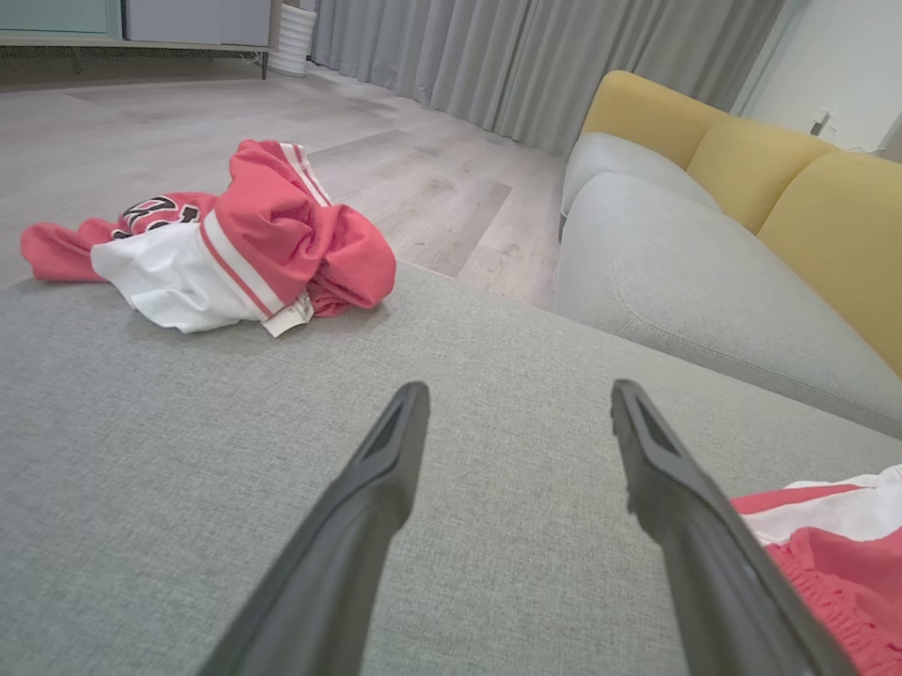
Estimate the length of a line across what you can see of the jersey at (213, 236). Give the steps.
Actual size ≈ 21.1 cm
Opposite edges: (25, 258), (367, 219)
Apparent size = √((367 − 25)² + (258 − 219)²) = 344 px
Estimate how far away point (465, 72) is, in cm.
327.3
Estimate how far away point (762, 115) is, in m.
2.644
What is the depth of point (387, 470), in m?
0.079
